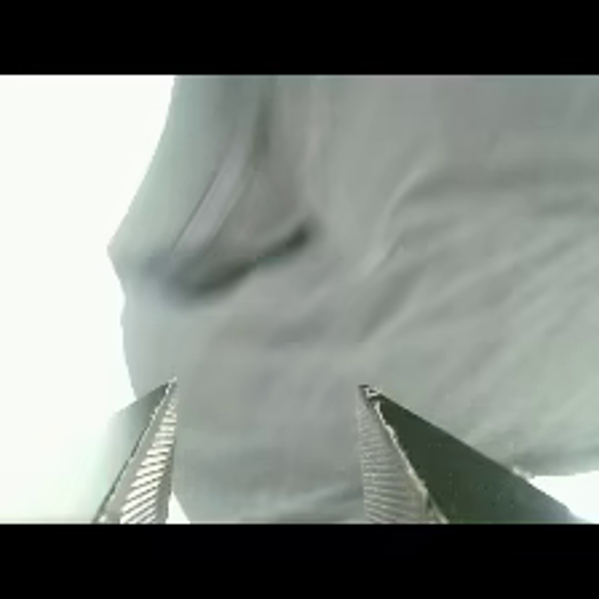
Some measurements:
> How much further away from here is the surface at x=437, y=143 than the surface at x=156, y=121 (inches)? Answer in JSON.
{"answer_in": 1.6}
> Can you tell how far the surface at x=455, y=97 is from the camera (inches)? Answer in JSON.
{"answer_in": 8.6}
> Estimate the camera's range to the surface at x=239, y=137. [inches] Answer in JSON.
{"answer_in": 7.9}
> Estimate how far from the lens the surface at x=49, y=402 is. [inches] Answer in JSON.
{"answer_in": 9.7}
